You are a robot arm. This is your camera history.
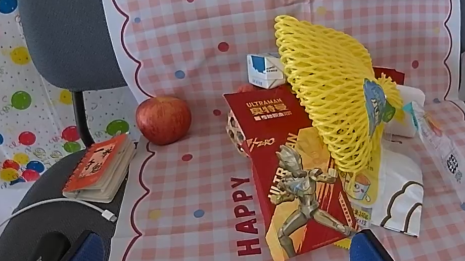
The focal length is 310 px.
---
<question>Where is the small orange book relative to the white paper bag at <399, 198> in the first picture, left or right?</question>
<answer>left</answer>
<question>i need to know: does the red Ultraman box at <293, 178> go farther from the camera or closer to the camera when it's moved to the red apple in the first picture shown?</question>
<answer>farther</answer>
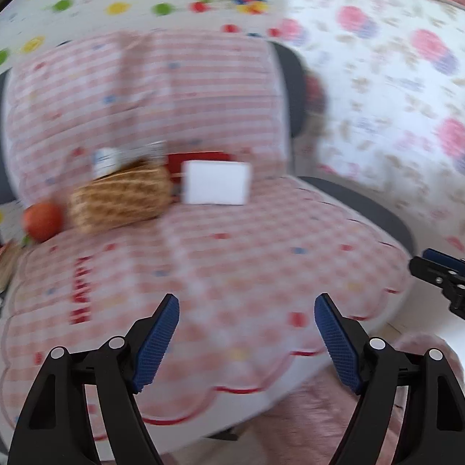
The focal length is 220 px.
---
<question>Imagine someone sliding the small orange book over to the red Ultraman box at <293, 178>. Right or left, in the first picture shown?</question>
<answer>right</answer>
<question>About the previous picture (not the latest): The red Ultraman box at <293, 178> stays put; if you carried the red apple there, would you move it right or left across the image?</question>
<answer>right</answer>
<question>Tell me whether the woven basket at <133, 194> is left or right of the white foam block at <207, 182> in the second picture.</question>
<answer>left</answer>
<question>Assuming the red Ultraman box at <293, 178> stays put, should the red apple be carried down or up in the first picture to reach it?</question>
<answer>down</answer>
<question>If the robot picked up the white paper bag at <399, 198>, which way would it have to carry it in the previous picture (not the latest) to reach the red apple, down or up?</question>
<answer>up</answer>
